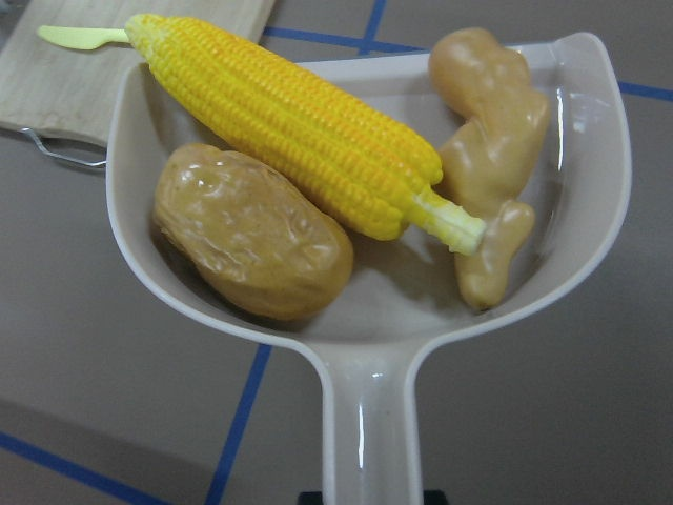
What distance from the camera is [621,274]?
0.33 meters

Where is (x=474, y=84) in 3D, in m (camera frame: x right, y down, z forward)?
(0.057, -0.071, 0.203)

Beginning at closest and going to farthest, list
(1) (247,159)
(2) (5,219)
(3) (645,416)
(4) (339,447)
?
(4) (339,447)
(1) (247,159)
(3) (645,416)
(2) (5,219)

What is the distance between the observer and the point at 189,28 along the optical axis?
8.23 inches

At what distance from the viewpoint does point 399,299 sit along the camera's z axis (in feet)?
0.68

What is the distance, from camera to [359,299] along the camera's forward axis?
207 millimetres

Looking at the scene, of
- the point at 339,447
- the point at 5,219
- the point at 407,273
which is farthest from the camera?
the point at 5,219

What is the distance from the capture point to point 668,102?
368 millimetres

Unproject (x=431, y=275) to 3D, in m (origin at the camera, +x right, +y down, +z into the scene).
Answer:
(0.040, 0.008, 0.209)

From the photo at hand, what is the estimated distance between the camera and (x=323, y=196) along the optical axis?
19.6 cm

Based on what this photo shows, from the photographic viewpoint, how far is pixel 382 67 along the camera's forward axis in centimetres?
22.4

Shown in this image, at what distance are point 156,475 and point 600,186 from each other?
1.049ft

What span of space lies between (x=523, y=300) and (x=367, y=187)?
0.07m

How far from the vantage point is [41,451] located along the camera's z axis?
349 millimetres

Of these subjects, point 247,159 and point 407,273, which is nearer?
point 247,159

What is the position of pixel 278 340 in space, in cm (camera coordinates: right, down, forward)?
(-1.9, 2.8, 15.9)

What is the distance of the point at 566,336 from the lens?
325 millimetres

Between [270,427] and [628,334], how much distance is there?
245mm

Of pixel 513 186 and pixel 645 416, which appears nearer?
pixel 513 186

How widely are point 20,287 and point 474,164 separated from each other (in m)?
0.37

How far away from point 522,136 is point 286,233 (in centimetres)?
10.3

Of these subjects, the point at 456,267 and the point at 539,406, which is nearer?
the point at 456,267

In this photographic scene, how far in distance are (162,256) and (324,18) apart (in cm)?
32.8
